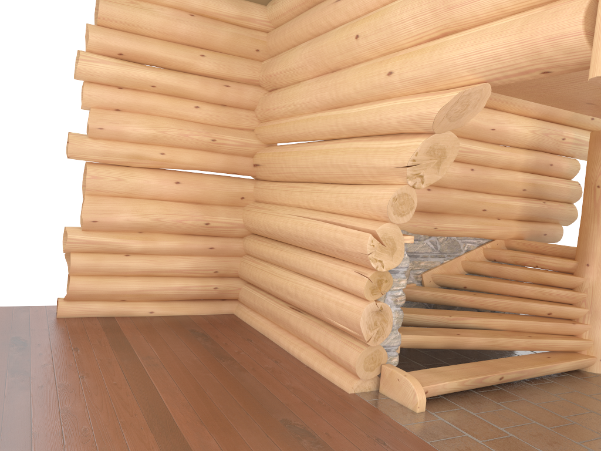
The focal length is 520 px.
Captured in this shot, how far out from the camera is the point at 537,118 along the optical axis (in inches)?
295

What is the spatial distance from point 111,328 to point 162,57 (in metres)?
3.44

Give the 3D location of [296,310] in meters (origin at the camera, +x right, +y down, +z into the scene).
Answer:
(-0.05, 1.01, 6.17)

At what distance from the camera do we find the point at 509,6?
361cm

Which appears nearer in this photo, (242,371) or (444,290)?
(242,371)

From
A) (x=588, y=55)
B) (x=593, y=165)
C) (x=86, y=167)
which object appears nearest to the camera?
(x=588, y=55)

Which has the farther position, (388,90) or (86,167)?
(86,167)

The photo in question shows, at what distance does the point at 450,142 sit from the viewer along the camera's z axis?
177 inches

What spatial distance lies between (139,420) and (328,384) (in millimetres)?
1865

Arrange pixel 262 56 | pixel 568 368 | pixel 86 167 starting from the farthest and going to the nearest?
pixel 262 56
pixel 86 167
pixel 568 368

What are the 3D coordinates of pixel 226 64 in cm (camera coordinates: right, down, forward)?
(-100, -218, 705)

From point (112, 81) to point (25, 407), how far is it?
13.2 feet

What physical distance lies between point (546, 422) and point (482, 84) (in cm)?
301

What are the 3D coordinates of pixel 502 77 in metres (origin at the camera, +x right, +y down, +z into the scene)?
(1.43, -1.05, 3.69)

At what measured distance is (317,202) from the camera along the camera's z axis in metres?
5.86

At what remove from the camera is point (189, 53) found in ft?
22.3

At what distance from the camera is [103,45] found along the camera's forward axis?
6.32 metres

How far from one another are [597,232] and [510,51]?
373 centimetres

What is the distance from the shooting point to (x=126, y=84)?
6.55m

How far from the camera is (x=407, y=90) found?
454cm

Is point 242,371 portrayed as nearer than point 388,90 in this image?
No

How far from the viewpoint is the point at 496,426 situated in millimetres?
4425

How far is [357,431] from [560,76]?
347 cm
